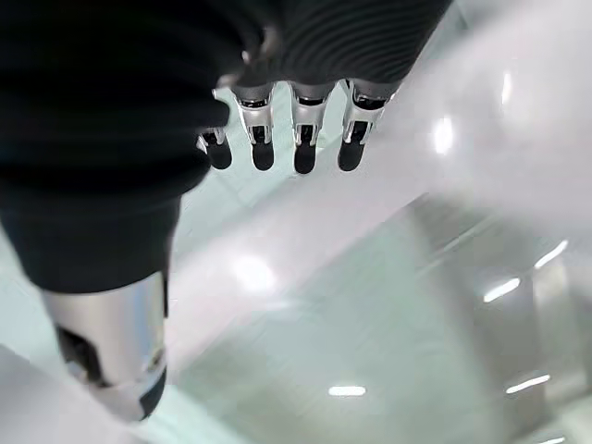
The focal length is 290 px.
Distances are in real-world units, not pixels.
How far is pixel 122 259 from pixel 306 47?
0.061 metres

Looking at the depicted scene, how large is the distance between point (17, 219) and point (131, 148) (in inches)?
0.90

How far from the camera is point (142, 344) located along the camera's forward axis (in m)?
0.072

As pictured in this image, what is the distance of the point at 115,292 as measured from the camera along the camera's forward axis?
6.1cm

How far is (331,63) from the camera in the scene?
7.3 centimetres

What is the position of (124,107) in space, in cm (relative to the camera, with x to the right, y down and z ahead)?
(-2.5, -2.0, 4.6)

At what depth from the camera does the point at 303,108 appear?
153mm

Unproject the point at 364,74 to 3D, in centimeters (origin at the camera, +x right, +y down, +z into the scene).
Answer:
(2.3, -4.6, 8.3)

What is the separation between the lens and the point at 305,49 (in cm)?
6.7

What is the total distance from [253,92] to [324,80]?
0.156ft

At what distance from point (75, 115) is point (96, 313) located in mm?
40

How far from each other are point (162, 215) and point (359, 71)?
0.065 meters

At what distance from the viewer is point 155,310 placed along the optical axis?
7.2 centimetres

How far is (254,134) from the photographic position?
17.4cm

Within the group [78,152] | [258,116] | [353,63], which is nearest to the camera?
[78,152]

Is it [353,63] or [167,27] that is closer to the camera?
[167,27]

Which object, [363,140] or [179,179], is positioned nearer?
[179,179]

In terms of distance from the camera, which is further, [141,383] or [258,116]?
[258,116]

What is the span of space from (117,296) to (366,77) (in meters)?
0.087

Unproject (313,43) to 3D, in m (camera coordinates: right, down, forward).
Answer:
(0.007, -0.043, 0.065)

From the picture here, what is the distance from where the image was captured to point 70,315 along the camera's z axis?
6.2cm

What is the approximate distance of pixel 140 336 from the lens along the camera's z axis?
7.1 centimetres

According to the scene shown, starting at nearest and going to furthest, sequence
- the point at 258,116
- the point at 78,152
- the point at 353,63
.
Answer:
the point at 78,152 < the point at 353,63 < the point at 258,116
